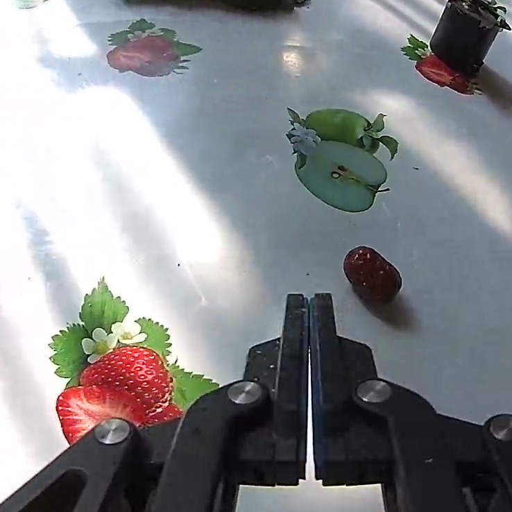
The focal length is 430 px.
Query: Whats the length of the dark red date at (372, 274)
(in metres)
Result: 0.034 metres
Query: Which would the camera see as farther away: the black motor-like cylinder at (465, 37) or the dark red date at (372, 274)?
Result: The black motor-like cylinder
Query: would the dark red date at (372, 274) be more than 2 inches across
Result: No
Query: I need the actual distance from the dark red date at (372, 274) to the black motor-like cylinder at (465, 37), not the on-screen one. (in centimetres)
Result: 26.9 centimetres
